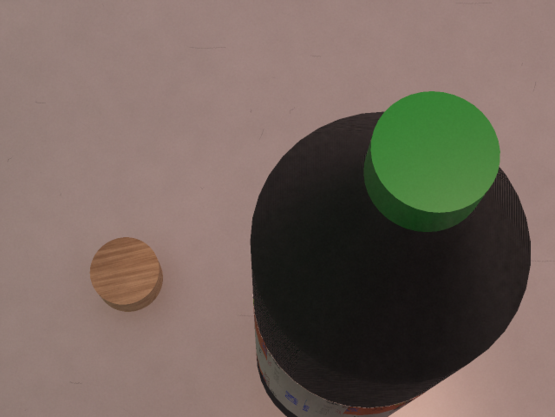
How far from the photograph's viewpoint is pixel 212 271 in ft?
1.709

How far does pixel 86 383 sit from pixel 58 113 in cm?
16.2

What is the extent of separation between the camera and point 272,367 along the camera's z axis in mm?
379

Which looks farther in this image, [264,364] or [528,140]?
[528,140]

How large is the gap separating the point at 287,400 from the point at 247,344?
86 millimetres

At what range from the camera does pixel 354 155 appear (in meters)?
0.245

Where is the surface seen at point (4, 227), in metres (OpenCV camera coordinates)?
(-0.157, 0.011, 0.527)

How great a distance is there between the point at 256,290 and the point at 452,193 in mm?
106

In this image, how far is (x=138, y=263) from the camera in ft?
1.643

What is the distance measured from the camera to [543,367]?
1.664 ft

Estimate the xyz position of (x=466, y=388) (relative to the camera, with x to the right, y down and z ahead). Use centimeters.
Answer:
(10.4, 9.9, 50.3)

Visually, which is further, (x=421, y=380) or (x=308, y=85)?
(x=308, y=85)

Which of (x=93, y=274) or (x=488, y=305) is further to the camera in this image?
(x=93, y=274)

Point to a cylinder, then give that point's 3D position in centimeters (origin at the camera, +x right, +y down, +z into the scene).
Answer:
[127,274], at (-8.2, 3.6, 49.9)

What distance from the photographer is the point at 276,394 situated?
44.7 centimetres

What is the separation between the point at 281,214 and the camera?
270 mm

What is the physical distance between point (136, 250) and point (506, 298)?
0.275 m

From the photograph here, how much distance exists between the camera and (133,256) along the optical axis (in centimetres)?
50.2
